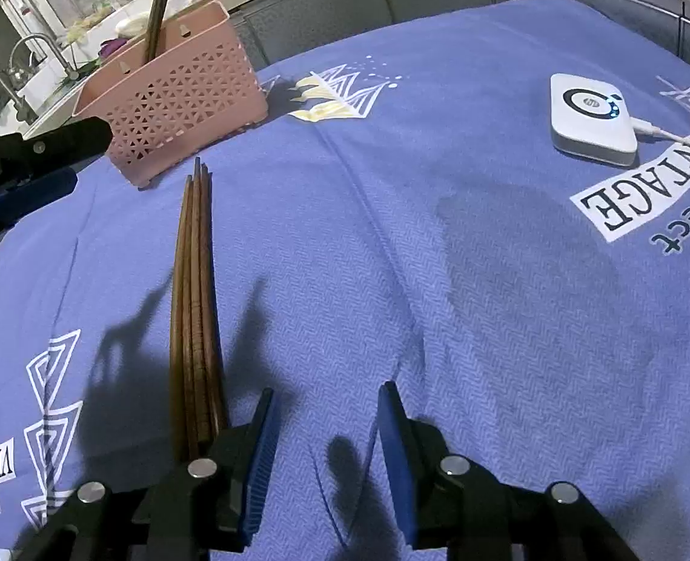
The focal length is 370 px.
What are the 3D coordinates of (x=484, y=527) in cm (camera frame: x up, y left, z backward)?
(-4.6, -2.7, -5.5)

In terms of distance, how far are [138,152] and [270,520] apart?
313mm

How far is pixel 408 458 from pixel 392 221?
0.14 metres

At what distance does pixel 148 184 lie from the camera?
314 millimetres

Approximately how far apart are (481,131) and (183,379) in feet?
0.76

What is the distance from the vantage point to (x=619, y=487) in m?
0.09

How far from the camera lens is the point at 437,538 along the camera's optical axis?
62mm

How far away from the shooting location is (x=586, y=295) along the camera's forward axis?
142mm

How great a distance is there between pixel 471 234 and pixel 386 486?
122 millimetres

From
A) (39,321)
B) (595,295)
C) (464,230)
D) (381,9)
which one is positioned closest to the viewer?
(595,295)

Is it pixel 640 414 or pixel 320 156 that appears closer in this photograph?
pixel 640 414

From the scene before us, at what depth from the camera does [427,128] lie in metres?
0.23

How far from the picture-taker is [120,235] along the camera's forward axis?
27.7 centimetres

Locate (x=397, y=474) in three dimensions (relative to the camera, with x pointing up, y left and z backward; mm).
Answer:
(-48, -14, -84)

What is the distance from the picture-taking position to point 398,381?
14.7 cm

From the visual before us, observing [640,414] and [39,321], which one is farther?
[39,321]

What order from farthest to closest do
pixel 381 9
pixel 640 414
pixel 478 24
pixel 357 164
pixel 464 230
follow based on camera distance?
pixel 381 9
pixel 478 24
pixel 357 164
pixel 464 230
pixel 640 414

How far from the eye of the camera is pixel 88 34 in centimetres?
81.2

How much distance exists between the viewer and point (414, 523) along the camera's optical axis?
0.06 m

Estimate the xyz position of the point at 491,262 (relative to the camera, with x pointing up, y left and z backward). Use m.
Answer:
(0.009, -0.068, -0.164)

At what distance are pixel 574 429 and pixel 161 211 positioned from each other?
308 mm

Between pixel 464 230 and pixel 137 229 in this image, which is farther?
pixel 137 229

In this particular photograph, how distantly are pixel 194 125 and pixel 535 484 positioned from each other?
347 millimetres
